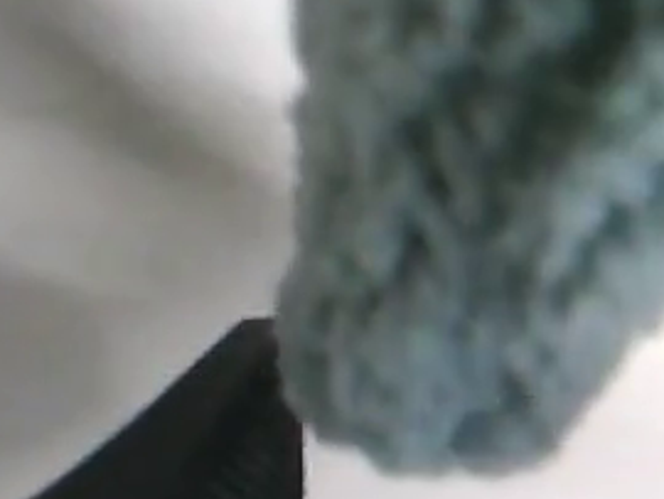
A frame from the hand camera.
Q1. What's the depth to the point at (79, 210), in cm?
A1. 12.4

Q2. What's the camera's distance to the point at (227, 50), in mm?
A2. 126

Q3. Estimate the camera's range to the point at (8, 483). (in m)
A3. 0.131

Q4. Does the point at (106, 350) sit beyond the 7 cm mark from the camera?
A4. Yes.

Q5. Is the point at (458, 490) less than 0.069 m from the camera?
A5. No.

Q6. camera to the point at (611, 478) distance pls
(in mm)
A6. 185

